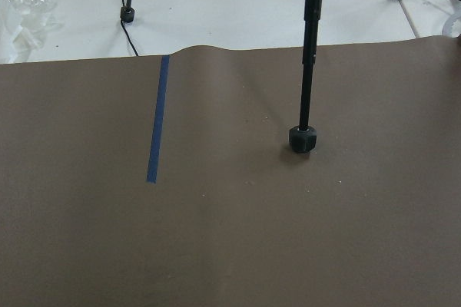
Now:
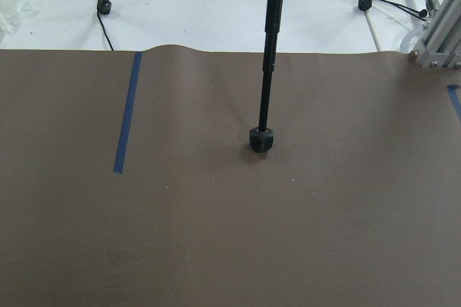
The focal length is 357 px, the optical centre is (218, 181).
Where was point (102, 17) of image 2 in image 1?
[126, 25]
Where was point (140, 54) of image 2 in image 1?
[168, 58]
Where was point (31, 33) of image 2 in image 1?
[56, 46]
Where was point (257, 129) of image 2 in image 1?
[297, 128]
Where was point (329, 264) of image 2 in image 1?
[389, 274]
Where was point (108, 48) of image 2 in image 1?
[133, 54]
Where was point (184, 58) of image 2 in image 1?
[214, 59]
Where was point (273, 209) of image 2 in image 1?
[321, 214]
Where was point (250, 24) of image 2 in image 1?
[277, 20]
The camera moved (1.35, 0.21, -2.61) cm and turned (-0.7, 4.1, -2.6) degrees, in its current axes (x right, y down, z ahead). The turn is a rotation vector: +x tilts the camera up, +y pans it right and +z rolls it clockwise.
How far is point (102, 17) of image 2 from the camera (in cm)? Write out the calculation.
In image 1: (126, 25)
Lens distortion: small
Without the rotation = (126, 25) rotated by (0.7, -4.1, 2.6) degrees = (105, 12)
Parallax in y = 12 - 17 = -5 px, too small to triangulate
Depth by eye ~ 68.3 cm
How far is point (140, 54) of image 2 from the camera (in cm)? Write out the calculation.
In image 1: (168, 58)
Lens distortion: small
Without the rotation = (168, 58) rotated by (0.7, -4.1, 2.6) degrees = (147, 49)
Parallax in x = 147 - 140 = 7 px, too small to triangulate
Depth by eye ~ 47.1 cm
